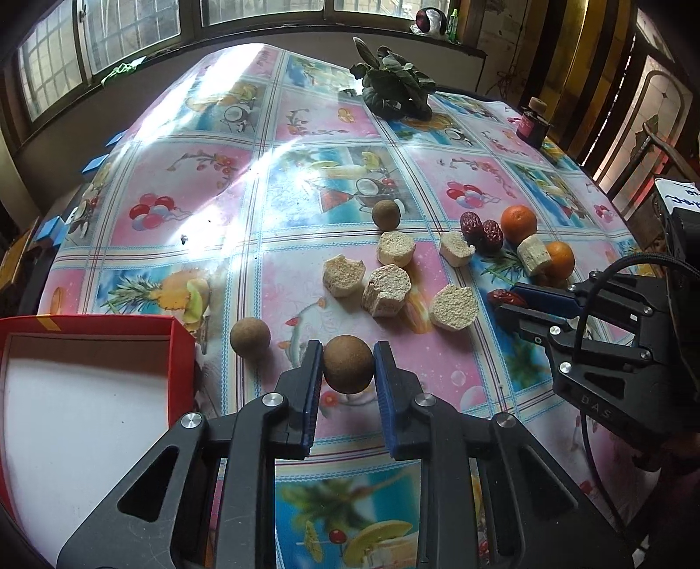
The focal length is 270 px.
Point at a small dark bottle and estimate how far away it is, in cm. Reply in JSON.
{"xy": [533, 127], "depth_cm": 33.7}
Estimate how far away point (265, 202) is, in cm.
21.3
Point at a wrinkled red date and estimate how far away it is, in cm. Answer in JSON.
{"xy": [499, 297], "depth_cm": 16.5}
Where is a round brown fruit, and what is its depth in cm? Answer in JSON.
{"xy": [348, 360], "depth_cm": 10.8}
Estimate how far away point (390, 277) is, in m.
0.158
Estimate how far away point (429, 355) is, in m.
0.151
